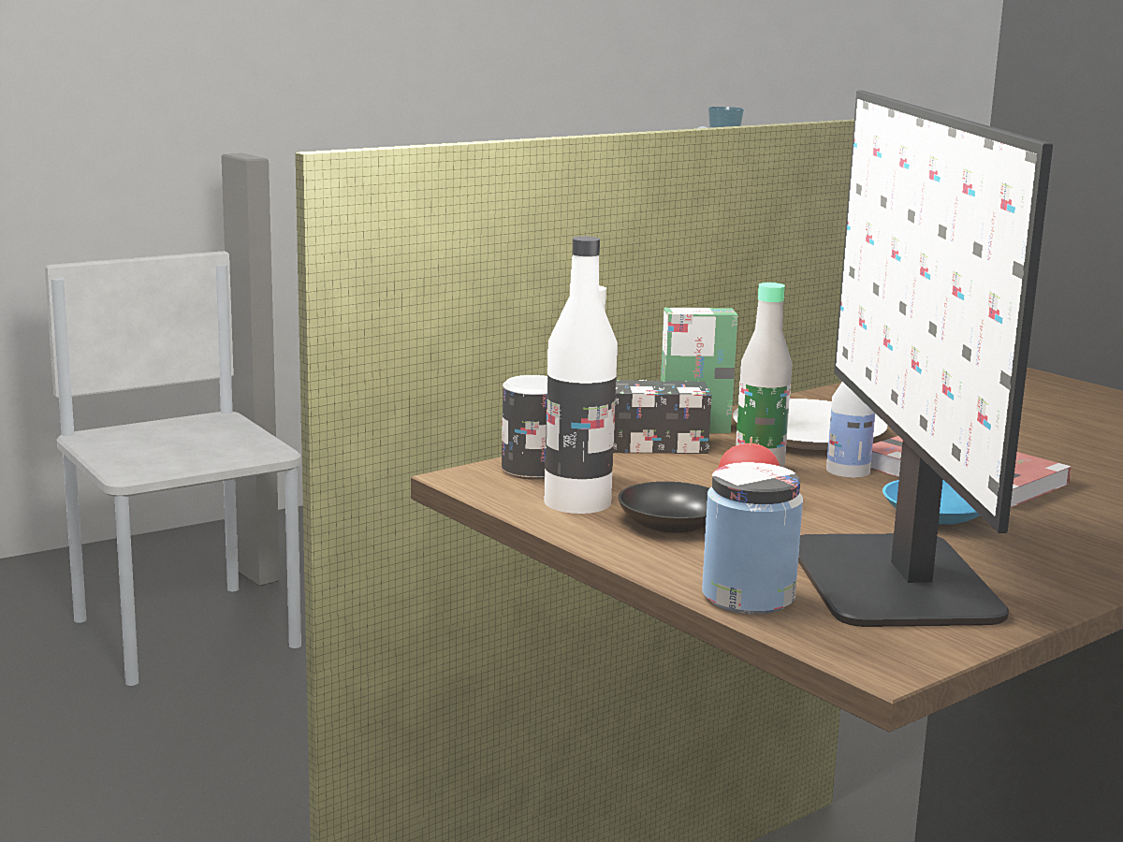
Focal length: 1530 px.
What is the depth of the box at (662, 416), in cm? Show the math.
Physical span ≈ 9.0 cm
Opposite edges: (662, 453), (663, 381)
Apparent span = √((663 − 662)² + (453 − 381)²) = 72 px
Depth = focal length × physical span ÷ apparent span = 1530 × 9.0 ÷ 72 = 191.2 cm
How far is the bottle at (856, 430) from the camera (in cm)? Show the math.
Physical span ≈ 5.2 cm
Opposite edges: (829, 428), (873, 432)
Apparent span = √((873 − 829)² + (432 − 428)²) = 44 px
Depth = focal length × physical span ÷ apparent span = 1530 × 5.2 ÷ 44 = 180.8 cm
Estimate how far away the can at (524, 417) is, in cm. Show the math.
Physical span ≈ 12.1 cm
Opposite edges: (523, 478), (525, 375)
Apparent span = √((525 − 523)² + (478 − 375)²) = 103 px
Depth = focal length × physical span ÷ apparent span = 1530 × 12.1 ÷ 103 = 179.7 cm
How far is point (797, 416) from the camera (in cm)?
206.7
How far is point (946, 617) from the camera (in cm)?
142.7
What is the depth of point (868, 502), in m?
1.759
